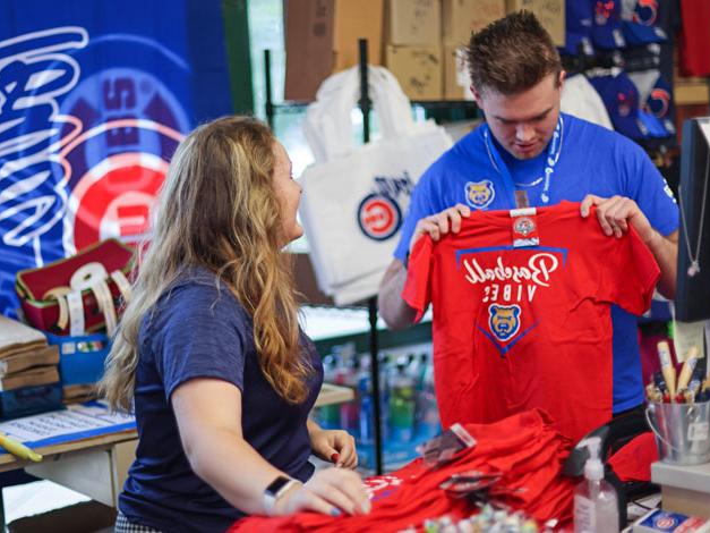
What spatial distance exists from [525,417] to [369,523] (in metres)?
0.43

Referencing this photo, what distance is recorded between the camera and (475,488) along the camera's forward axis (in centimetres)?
156

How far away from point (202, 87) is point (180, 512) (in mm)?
2665

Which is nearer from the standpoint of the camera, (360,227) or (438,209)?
(438,209)

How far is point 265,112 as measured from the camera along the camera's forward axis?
4335 mm

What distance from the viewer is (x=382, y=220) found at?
402cm

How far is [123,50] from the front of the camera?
400 cm

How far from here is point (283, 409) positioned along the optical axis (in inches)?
72.8

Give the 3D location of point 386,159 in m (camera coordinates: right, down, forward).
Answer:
(0.12, -0.42, 4.00)

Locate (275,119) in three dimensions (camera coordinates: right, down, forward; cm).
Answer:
(-35, -65, 448)

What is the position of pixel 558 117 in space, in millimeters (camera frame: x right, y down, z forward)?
(528, -386, 2645)

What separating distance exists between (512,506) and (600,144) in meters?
1.29

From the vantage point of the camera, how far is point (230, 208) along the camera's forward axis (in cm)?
180

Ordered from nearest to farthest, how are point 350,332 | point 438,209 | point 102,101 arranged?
point 438,209, point 102,101, point 350,332

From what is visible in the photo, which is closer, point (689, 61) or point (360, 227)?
point (360, 227)

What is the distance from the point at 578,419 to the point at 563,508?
2.48ft

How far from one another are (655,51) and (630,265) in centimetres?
315

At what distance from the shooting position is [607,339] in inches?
97.2

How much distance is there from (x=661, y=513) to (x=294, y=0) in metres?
2.86

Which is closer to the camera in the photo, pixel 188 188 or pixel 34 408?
pixel 188 188

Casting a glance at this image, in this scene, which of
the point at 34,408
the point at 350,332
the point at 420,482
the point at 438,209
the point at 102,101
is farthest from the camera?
the point at 350,332

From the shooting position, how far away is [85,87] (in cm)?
391

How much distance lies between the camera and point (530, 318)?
2.47m
